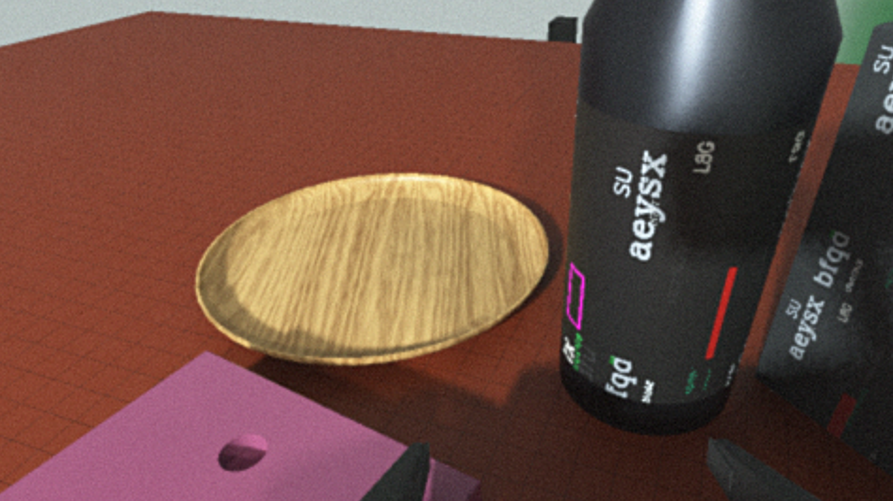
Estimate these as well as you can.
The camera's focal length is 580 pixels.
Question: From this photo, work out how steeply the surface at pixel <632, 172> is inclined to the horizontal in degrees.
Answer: 90 deg

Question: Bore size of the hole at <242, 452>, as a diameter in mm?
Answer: 12 millimeters

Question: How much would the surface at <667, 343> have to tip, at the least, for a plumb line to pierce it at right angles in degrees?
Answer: 90 deg

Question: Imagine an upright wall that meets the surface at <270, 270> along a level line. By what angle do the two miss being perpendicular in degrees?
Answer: 0 deg

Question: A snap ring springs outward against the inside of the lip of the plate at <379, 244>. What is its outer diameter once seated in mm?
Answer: 150 millimeters

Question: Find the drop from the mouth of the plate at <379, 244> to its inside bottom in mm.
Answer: 8 millimeters

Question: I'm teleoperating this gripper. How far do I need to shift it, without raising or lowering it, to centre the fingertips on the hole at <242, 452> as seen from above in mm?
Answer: 86 millimeters

